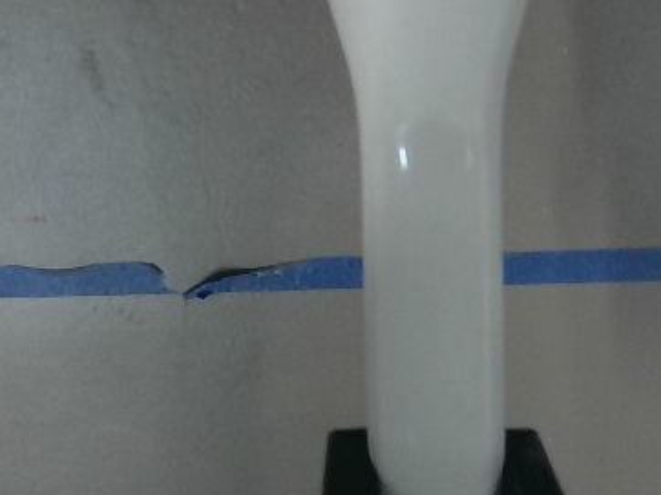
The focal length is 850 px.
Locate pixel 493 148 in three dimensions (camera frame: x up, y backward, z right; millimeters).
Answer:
(16, -137, 27)

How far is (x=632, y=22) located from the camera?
19.0cm

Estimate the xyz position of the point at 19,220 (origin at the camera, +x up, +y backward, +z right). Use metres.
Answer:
(0.007, -0.227, -0.082)

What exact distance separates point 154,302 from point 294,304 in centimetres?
3.8

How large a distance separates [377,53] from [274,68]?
0.073 m

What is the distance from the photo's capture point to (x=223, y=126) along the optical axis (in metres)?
0.210

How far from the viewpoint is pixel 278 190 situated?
217 mm

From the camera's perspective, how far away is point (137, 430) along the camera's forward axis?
25.7cm

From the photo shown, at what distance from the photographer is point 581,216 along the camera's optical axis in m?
0.214

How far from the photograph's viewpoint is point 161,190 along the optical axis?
0.220m

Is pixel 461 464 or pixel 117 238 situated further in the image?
pixel 117 238

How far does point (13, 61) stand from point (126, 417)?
0.108m

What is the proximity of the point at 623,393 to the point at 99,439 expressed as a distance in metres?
0.153

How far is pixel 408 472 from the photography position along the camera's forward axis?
14.2cm

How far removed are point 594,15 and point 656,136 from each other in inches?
1.36

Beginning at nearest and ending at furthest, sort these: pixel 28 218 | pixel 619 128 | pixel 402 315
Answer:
pixel 402 315 < pixel 619 128 < pixel 28 218

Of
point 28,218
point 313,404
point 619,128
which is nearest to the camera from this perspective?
point 619,128

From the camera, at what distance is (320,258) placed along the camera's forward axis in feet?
0.740

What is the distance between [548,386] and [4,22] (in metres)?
0.171

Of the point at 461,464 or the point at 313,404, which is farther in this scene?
the point at 313,404

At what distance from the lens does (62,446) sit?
262 millimetres

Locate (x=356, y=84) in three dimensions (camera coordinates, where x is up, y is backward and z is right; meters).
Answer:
(0.027, -0.139, 0.004)
